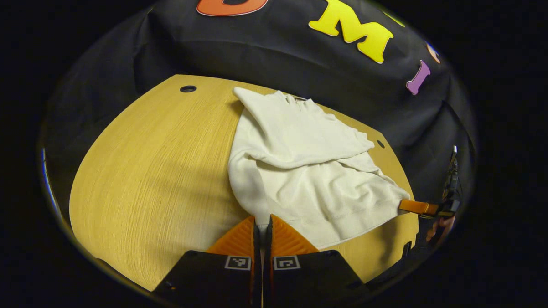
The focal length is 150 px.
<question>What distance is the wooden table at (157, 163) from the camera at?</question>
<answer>Around 180 millimeters.</answer>
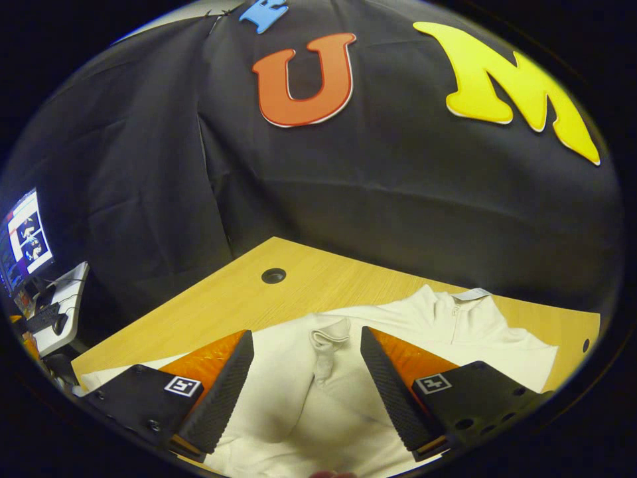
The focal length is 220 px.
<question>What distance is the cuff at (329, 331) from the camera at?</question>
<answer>Around 257 millimeters.</answer>
